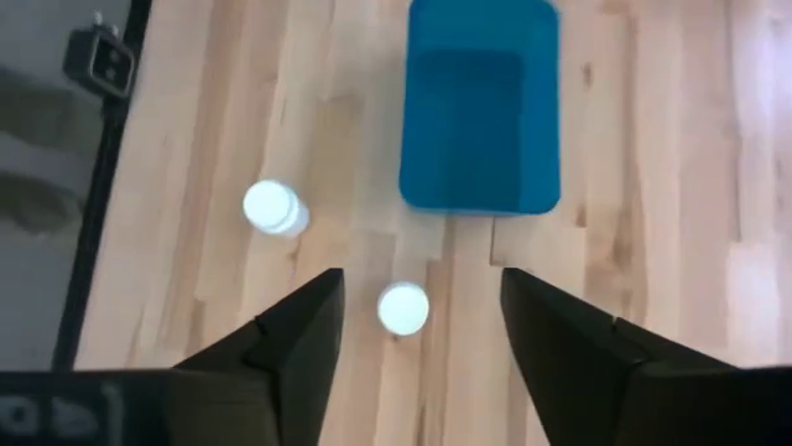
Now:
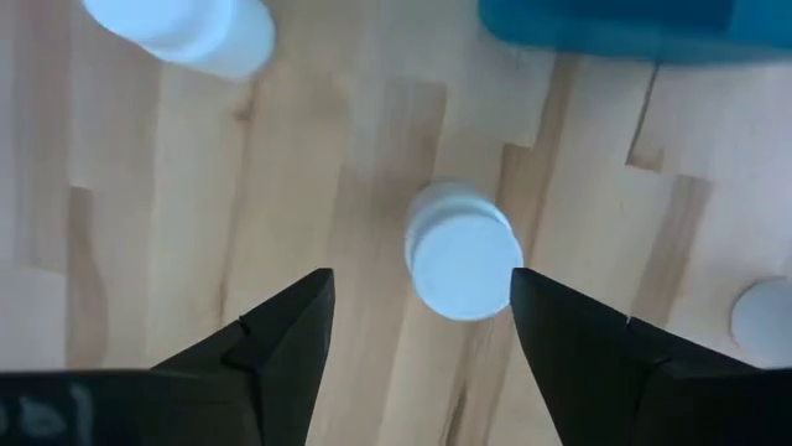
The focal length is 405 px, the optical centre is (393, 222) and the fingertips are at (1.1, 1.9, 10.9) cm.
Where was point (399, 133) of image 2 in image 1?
[373, 258]
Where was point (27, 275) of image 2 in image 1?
[160, 354]
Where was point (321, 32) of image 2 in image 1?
[332, 212]
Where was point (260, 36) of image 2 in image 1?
[303, 215]
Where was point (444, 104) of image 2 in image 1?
[395, 243]
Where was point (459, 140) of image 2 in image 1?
[404, 260]
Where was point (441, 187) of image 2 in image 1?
[396, 283]
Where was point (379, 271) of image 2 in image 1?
[367, 333]
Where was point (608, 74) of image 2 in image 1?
[472, 224]
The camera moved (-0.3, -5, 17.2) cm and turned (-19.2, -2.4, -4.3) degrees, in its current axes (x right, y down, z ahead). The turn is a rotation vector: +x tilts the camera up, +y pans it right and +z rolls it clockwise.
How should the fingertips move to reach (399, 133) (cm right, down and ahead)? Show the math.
Match in image 1: (373, 258)
Lens distortion: small
Corrected for the turn = (373, 258) rotated by (19.2, 2.4, 4.3) degrees = (392, 119)
Parallax in y = 119 - 133 = -14 px
Pixels from centre = 119 - 222 = -103 px
Depth = (focal length * move down - pixels from centre * move ahead) / parallax = (405 * (-5) - (-103) * 17.2) / (-14) = (-2025 - (-1771.6)) / (-14) = -253.4 / (-14) = 18.1 cm
Right of the camera = (x - centre x) * depth / focal length = (399 - 393) * 18.1 / 405 = 0.3 cm
Down from the camera = (y - centre y) * depth / focal length = (133 - 222) * 18.1 / 405 = -4.0 cm
From the fingertips = (right, down, depth) - fingertips = (0.3, -4.0, 18.1) - (1.1, 1.9, 10.9) = (-0.8, -5.9, 7.2) cm
Between the fingers? no
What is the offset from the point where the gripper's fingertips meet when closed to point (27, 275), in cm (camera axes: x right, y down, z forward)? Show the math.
Match in image 1: (160, 354)
Lens distortion: small
Corrected for the turn = (160, 354) rotated by (19.2, 2.4, 4.3) degrees = (188, 197)
Parallax in x = 188 - 27 = 161 px
Pixels from centre = 188 - 393 = -205 px
Depth = (focal length * move right - pixels from centre * move ahead) / parallax = (405 * (-0.3) - (-205) * 17.2) / 161 = (-121.5 - (-3526)) / 161 = 3404.5 / 161 = 21.1 cm
Right of the camera ≈ -19.3 cm
Down from the camera ≈ 2.8 cm
From the fingertips = (right, down, depth) - fingertips = (-19.3, 2.8, 21.1) - (1.1, 1.9, 10.9) = (-20.4, 0.9, 10.2) cm
Between the fingers? no
